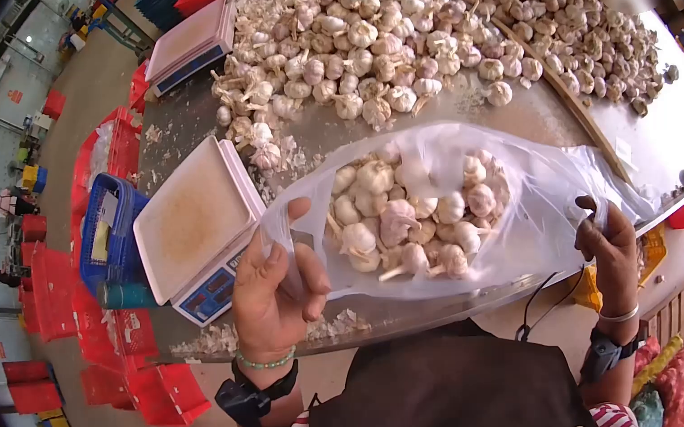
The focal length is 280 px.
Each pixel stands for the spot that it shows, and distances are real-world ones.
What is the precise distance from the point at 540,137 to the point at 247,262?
1.991ft

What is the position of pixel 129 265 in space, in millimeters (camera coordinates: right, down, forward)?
(-576, 134, 565)

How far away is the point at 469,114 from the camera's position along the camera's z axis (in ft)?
1.735

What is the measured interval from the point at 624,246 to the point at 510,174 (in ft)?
0.773

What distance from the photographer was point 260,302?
0.194 meters

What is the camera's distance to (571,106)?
45.9 centimetres

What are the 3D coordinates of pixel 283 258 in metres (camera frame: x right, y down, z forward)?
(-0.043, 0.033, 0.198)

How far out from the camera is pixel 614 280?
0.579 feet

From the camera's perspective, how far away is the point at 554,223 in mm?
304

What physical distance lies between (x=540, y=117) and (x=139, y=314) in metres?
1.581

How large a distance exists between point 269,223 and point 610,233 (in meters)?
0.352

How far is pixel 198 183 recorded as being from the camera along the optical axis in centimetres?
51.1

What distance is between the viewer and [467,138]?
0.302 metres

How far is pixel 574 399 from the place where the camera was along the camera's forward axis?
0.141 metres

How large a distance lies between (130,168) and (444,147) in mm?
1502

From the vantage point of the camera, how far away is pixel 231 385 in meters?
0.207

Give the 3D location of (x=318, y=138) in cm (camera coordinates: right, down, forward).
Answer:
(-5.4, -16.8, 60.3)
